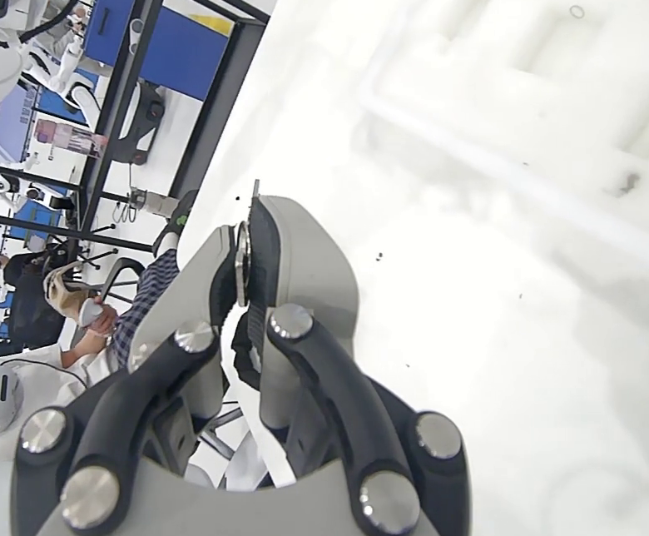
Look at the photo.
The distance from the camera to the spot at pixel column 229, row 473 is 1018mm.
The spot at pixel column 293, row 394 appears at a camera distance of 89mm.
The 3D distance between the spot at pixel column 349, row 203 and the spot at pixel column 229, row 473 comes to 860mm.
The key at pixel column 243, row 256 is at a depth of 114mm.
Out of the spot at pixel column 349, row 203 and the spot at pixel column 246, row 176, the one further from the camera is the spot at pixel column 246, row 176.
